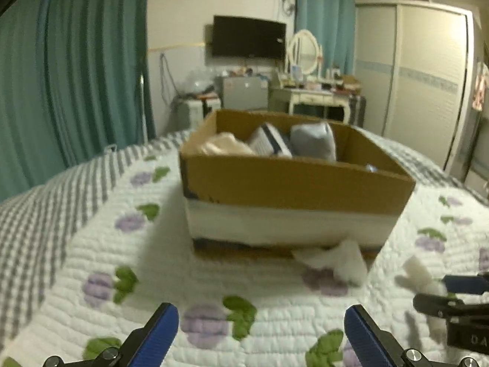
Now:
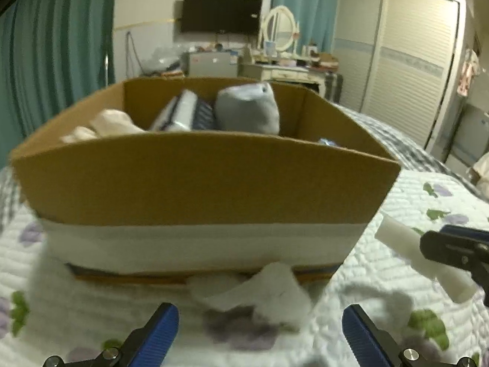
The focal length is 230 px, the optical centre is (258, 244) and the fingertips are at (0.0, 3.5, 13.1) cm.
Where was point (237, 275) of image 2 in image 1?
[322, 248]
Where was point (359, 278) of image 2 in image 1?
[393, 259]
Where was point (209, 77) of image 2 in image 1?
[280, 115]
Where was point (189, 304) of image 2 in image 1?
[289, 269]
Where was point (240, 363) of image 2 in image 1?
[329, 302]
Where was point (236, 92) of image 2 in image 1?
[307, 130]
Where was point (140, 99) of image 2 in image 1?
[228, 126]
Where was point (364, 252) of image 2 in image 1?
[395, 243]
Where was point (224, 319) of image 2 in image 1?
[316, 276]
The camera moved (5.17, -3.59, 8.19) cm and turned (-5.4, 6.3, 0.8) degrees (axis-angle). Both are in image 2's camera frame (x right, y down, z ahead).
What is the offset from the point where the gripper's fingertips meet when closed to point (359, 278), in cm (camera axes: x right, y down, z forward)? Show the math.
Match in image 1: (393, 259)
Lens distortion: large, but it mostly cancels out here
With the camera's turn undone = (393, 259) rotated by (5.4, -6.3, -0.8) degrees = (361, 235)
Disparity in y = 235 − 278 = -43 px
Pixels from centre = 235 − 244 = -9 px
Depth = (focal length × move down − pixels from centre × move ahead) ÷ disparity = (230 × (-3.59) − (-9) × 8.19) ÷ (-43) = (-825.7 − (-73.71)) ÷ (-43) = -751.99 ÷ (-43) = 17.5 cm
Right of the camera ≈ 8.2 cm
Down from the camera ≈ 2.8 cm
From the fingertips = (right, down, depth) − fingertips = (8.2, 2.8, 17.5) − (0.0, 3.5, 13.1) = (8.2, -0.7, 4.4) cm
If I closed now, would that point be between the fingertips? no
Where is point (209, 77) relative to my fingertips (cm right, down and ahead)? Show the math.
Match in image 1: (280, 115)
Lens distortion: too large to triangulate
Depth by eye ≈ 18.8 cm
Right of the camera ≈ -5.1 cm
Down from the camera ≈ -17.3 cm
From the fingertips = (right, down, depth) − fingertips = (-5.1, -17.3, 18.8) − (0.0, 3.5, 13.1) = (-5.1, -20.8, 5.7) cm
If I closed now, would that point be between the fingertips? no
